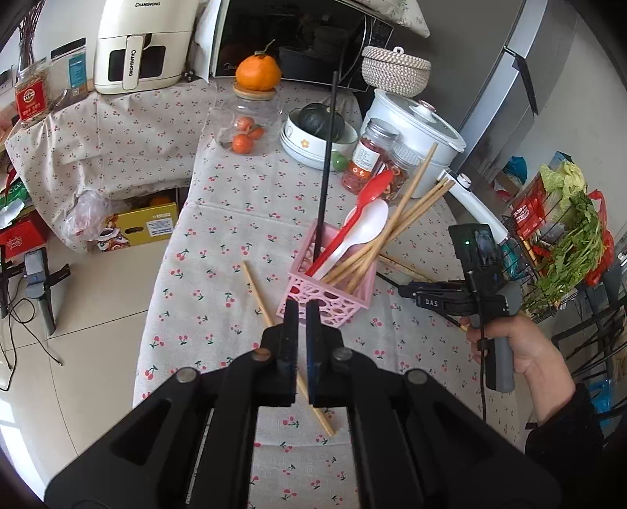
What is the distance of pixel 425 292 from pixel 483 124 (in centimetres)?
58.2

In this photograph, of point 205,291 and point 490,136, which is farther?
point 490,136

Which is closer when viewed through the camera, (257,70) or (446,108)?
(257,70)

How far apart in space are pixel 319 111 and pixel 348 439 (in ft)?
1.723

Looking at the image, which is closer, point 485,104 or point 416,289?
point 416,289

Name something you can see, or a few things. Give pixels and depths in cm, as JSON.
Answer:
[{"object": "pink openwork basket", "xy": [333, 302], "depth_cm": 21.5}, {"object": "upright black stick", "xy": [327, 157], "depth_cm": 20.1}, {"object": "white spoon", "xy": [368, 223], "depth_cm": 22.8}, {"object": "red spoon", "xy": [368, 192], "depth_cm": 20.9}]

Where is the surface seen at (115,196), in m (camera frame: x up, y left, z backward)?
(0.120, 0.448, -0.437)

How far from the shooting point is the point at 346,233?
0.233 metres

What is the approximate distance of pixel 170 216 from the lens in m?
0.566

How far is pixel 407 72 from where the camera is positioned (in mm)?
380

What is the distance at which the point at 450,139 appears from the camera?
14.48 inches

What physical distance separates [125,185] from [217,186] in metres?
0.289

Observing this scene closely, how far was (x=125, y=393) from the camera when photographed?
0.362 meters

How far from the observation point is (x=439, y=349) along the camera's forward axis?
29.8cm

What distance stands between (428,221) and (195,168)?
516 millimetres

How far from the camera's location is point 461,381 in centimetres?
26.8

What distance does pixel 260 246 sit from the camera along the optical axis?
0.325 m

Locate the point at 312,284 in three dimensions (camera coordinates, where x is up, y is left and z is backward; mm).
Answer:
(-32, -8, -201)
